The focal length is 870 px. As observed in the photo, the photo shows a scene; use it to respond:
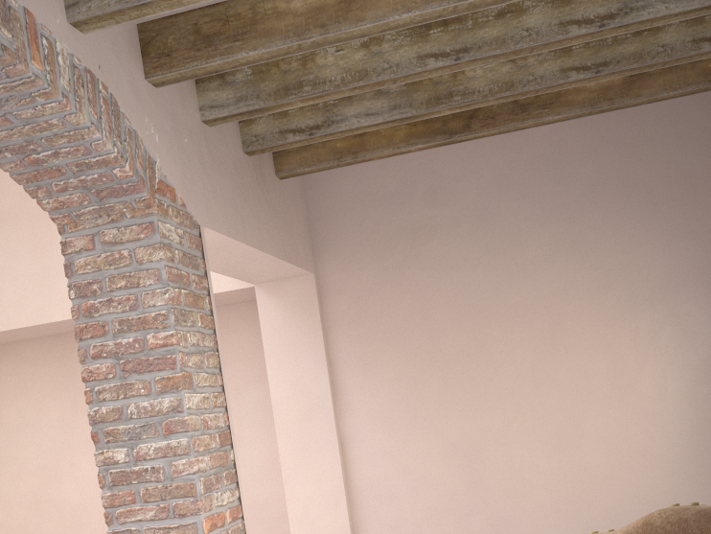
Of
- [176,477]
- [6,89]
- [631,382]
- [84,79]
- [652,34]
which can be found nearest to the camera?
[6,89]

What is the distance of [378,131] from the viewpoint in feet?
15.8

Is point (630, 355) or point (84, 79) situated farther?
point (630, 355)

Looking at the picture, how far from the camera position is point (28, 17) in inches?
103

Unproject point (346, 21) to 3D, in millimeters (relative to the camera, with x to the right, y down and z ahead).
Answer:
(-33, -809, 3218)

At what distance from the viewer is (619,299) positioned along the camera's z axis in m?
5.09

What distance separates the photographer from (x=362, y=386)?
5.34 metres

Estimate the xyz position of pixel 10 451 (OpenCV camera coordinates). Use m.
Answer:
(-2.67, 1.39, 6.53)

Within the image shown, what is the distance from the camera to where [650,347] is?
5025 millimetres

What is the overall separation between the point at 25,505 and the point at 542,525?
3.97 metres

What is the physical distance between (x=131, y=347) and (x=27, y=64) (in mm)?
1048

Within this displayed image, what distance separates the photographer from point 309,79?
379cm

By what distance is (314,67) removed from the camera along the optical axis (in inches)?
149

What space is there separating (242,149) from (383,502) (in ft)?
7.45

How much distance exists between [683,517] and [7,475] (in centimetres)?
628

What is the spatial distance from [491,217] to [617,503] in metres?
1.84

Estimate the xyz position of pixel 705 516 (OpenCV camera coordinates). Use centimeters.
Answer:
(51, 36, 123)

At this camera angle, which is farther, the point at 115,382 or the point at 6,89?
the point at 115,382

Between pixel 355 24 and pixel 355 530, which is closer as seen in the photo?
pixel 355 24

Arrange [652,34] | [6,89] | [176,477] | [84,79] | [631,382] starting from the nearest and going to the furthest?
1. [6,89]
2. [84,79]
3. [176,477]
4. [652,34]
5. [631,382]

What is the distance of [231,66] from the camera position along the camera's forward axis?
11.0ft

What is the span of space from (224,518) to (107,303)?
92cm

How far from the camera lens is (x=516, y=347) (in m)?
5.18
